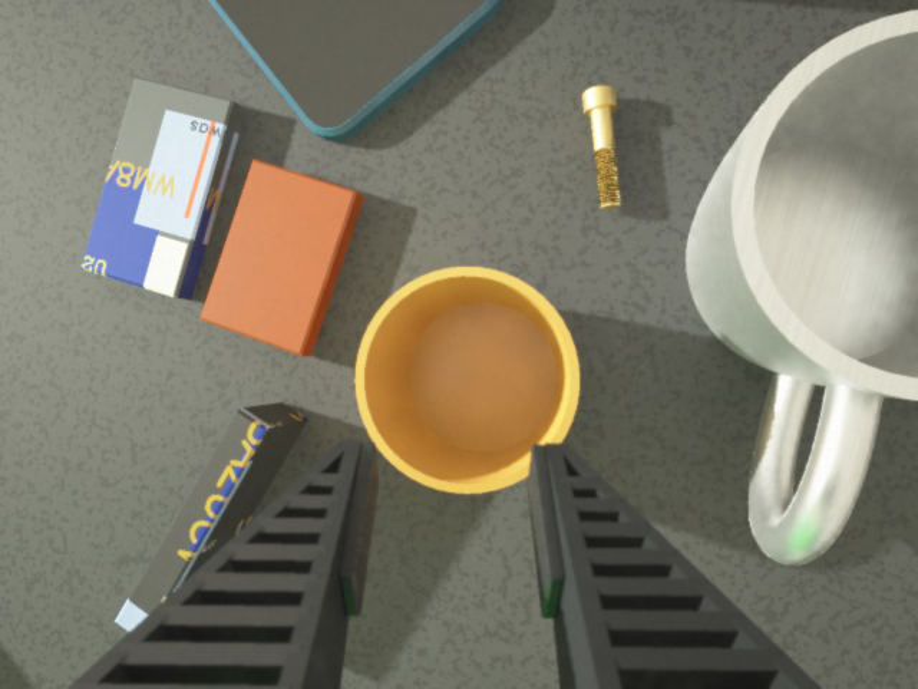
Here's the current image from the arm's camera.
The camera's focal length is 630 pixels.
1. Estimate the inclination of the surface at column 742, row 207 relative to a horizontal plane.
around 0°
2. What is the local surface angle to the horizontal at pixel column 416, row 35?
around 0°
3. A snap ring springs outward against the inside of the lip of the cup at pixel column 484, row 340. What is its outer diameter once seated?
around 5 cm
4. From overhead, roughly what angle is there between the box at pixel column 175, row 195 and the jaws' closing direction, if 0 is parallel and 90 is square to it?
around 74°
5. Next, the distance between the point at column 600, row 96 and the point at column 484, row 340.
around 8 cm
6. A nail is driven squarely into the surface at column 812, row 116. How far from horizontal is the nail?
around 4°
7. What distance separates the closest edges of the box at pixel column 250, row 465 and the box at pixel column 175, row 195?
around 4 cm
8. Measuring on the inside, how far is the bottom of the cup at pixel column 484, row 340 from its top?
around 4 cm
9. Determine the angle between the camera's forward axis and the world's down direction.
around 9°
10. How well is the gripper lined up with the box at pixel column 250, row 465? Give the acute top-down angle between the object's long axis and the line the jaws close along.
around 60°
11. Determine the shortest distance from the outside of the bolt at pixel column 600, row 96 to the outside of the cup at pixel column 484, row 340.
around 3 cm
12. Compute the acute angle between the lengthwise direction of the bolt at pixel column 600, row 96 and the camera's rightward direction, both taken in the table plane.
around 84°
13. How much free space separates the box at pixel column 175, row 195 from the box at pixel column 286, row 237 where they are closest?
around 1 cm
